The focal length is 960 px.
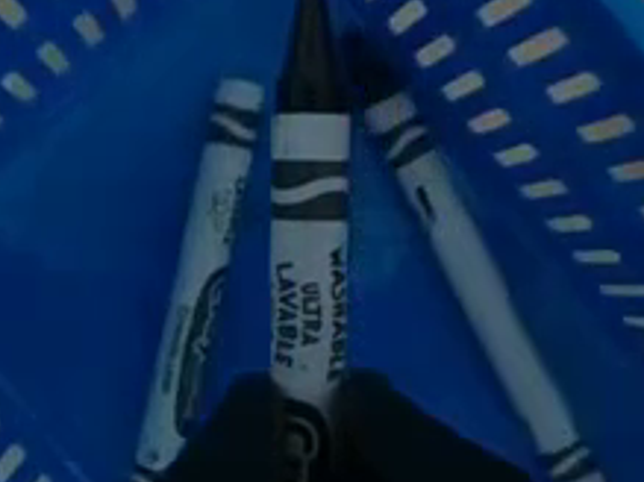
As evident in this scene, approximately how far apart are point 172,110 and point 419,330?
2.28 inches

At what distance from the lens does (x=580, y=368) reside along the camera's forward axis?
17.3cm

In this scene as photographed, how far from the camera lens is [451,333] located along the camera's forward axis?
17.1cm

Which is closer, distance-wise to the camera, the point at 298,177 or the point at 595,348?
the point at 298,177

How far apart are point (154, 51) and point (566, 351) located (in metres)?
0.089

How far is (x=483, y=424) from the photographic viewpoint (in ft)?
0.567

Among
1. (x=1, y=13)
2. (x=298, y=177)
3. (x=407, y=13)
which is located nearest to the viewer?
(x=298, y=177)

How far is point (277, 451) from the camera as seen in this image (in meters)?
0.081

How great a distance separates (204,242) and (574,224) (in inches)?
2.37

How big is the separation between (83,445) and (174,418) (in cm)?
1.9

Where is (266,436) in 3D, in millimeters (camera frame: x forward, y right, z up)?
(82, -5, -17)

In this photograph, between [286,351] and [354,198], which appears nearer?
[286,351]

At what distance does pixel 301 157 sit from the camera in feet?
0.319

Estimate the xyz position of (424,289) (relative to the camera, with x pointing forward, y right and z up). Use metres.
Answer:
(0.170, 0.018, -0.009)

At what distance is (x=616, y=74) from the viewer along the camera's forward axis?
0.395 ft

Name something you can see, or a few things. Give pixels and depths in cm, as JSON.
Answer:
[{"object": "grey-white crayon", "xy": [304, 268], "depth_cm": 9.8}]

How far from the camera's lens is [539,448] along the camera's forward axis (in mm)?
167

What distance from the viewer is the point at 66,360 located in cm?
16.4
